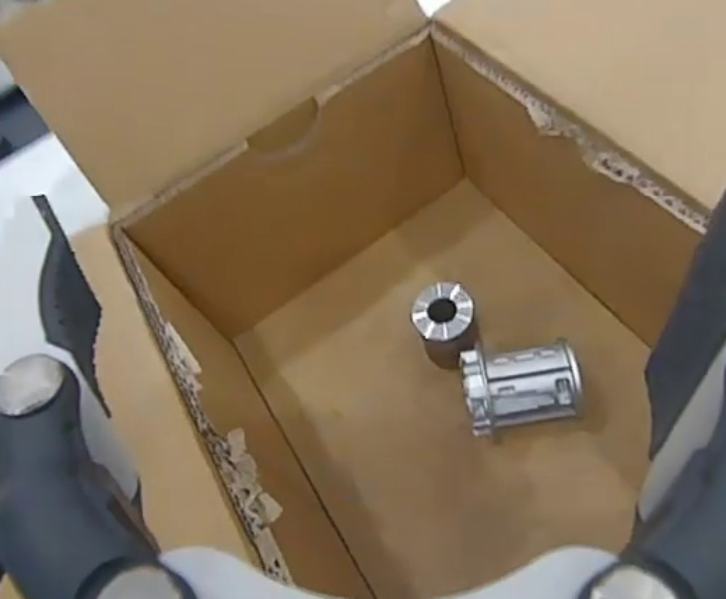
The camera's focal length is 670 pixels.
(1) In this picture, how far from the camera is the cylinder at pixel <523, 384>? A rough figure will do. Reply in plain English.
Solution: About 406 mm.
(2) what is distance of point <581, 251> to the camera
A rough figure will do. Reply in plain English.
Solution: The depth is 427 mm.
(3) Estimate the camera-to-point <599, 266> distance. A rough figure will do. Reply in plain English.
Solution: That's 418 mm.
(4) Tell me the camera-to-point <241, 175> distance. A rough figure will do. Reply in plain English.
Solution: Maybe 422 mm.
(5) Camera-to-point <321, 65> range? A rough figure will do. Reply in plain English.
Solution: Looks like 407 mm.
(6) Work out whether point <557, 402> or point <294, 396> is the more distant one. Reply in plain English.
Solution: Point <294, 396> is farther.
